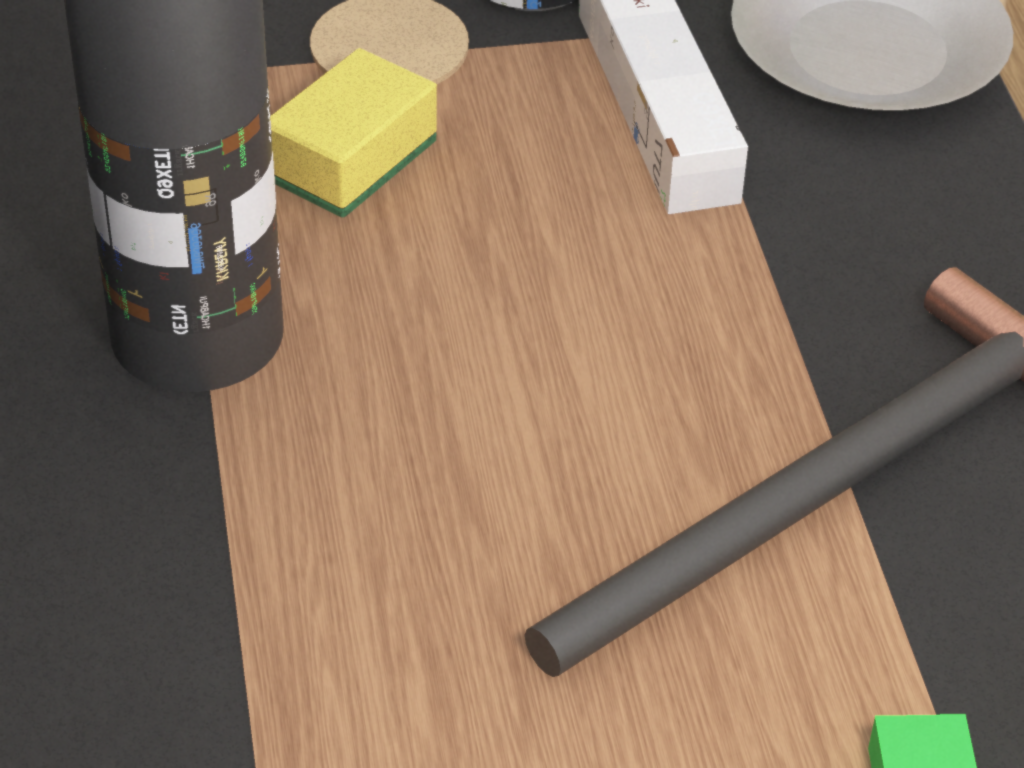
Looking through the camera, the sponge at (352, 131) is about one hundred twenty-six centimetres away.
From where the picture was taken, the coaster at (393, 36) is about one hundred thirty-eight centimetres away.
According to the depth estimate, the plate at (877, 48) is one hundred thirty-nine centimetres from the camera.
